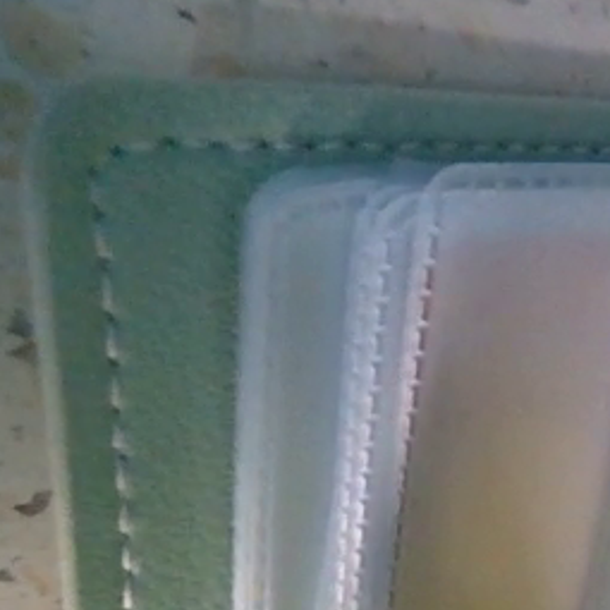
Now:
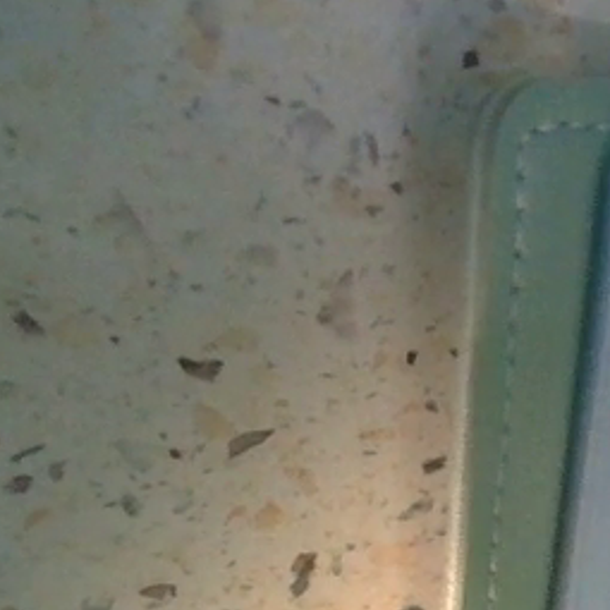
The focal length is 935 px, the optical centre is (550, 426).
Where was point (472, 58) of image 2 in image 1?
out of view
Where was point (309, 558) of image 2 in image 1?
out of view
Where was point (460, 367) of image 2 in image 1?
[37, 524]
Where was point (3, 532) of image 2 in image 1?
out of view
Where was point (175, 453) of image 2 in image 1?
out of view
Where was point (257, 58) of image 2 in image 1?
out of view
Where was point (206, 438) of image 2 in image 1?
out of view
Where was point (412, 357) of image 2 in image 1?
out of view
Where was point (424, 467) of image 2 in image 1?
out of view
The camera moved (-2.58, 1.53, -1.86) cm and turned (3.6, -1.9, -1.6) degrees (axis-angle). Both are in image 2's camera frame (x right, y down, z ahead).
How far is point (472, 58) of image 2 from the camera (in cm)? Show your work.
In image 1: out of view, so can't triangulate
Estimated depth ~ 7.3 cm
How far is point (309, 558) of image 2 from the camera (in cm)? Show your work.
In image 1: out of view, so can't triangulate
Estimated depth ~ 8.3 cm
